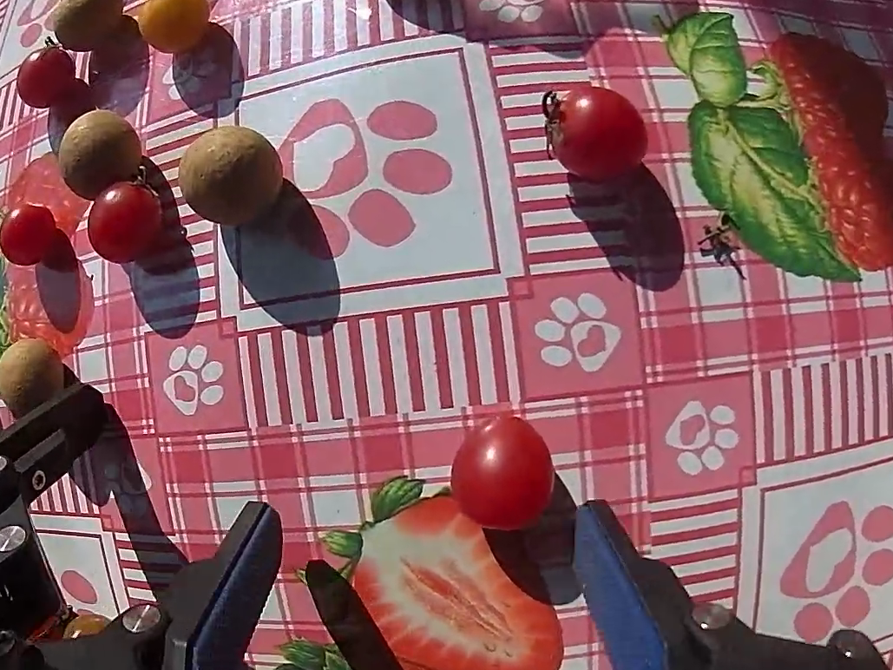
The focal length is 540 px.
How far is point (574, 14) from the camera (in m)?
0.121
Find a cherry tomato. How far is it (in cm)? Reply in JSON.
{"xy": [502, 466], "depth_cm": 10.9}
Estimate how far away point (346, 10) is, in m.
0.129
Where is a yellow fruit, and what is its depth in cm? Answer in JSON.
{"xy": [174, 20], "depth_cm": 11.9}
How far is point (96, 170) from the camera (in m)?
0.119
